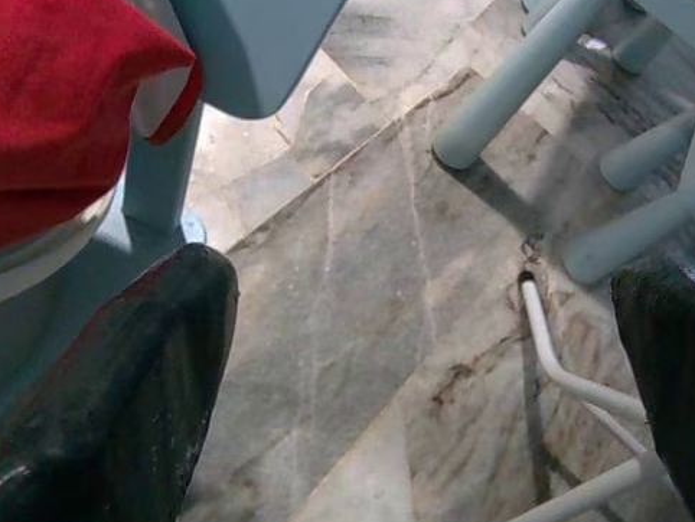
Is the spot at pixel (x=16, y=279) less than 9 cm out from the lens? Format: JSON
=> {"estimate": false}
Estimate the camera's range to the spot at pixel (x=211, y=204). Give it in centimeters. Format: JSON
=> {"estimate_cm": 88.9}
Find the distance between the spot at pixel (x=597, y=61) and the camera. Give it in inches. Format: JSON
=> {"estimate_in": 52.3}
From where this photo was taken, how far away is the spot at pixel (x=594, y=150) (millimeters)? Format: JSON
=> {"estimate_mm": 1198}
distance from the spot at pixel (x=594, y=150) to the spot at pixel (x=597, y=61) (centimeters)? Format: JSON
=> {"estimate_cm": 28.3}
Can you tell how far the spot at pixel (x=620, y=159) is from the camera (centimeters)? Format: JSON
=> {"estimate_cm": 112.6}
